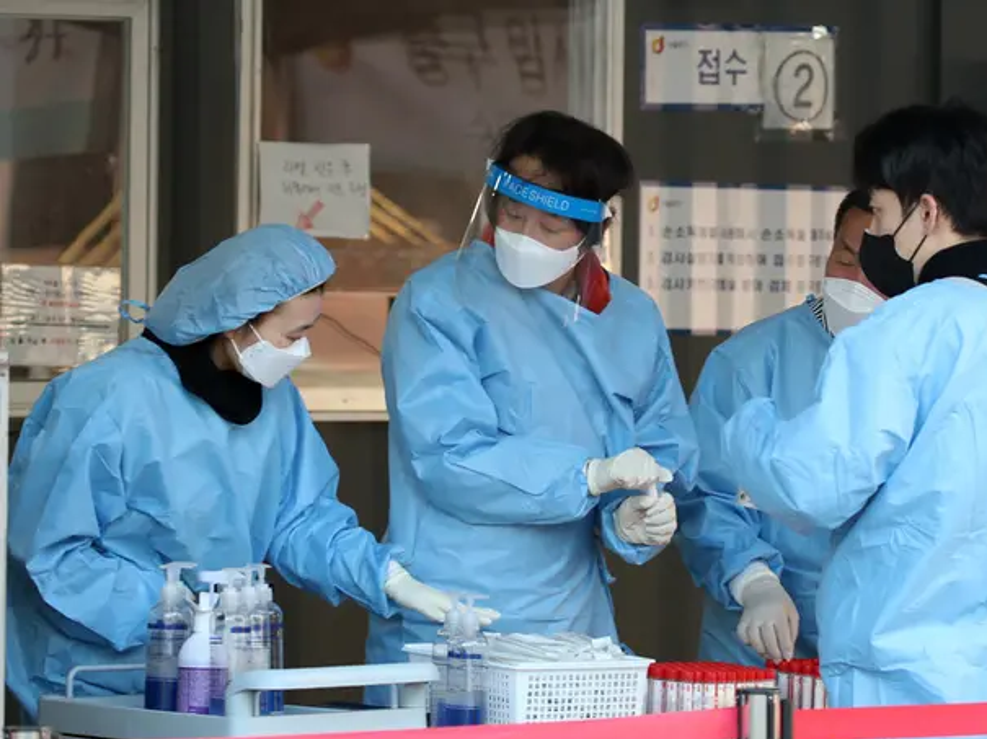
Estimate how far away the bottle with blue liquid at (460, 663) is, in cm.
635.2
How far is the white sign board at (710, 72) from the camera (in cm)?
1085.9
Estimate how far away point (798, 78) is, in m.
10.98
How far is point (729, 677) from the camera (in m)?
6.61
